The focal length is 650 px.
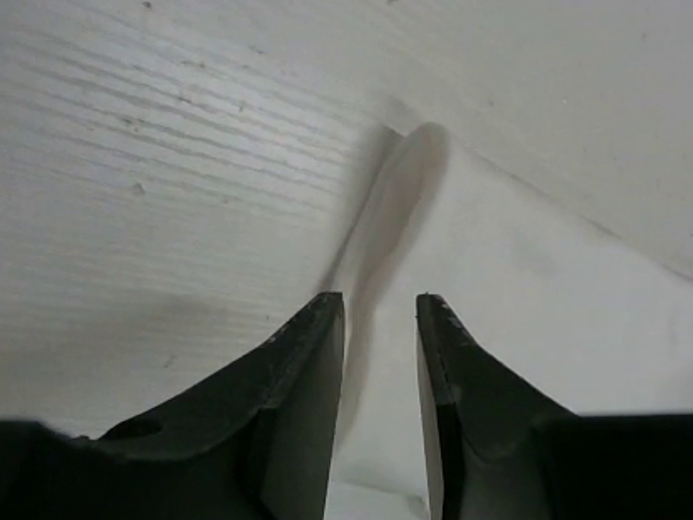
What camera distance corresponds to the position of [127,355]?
17.0cm

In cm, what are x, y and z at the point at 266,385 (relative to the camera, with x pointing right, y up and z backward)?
(-1.1, -1.8, -9.3)

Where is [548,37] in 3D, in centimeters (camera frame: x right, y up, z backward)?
(8.1, 8.8, -25.0)

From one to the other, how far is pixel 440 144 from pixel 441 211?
2.3cm

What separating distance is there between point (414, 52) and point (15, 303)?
139 mm

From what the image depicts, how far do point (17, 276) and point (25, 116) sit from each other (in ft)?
0.120

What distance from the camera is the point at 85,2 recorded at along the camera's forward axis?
0.513 feet

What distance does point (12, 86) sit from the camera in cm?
15.0

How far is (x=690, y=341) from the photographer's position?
30.8 centimetres

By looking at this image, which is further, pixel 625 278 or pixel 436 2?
pixel 625 278

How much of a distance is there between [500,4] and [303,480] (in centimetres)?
19.2

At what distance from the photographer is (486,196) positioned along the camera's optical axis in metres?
0.210

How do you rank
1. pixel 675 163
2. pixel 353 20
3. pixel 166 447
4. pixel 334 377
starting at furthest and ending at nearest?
pixel 675 163 > pixel 353 20 > pixel 334 377 > pixel 166 447

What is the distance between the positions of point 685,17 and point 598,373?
185 millimetres

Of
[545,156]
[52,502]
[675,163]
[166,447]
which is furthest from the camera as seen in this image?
[675,163]

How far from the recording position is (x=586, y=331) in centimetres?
25.5

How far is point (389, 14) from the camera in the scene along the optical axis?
0.206 metres

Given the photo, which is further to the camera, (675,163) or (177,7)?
(675,163)

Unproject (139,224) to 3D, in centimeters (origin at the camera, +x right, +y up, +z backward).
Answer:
(-5.2, 0.9, -16.9)

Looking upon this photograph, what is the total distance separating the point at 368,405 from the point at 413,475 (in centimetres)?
3.9

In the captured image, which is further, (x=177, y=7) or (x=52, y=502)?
(x=177, y=7)

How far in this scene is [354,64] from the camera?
0.200 metres

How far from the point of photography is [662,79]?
0.300 m
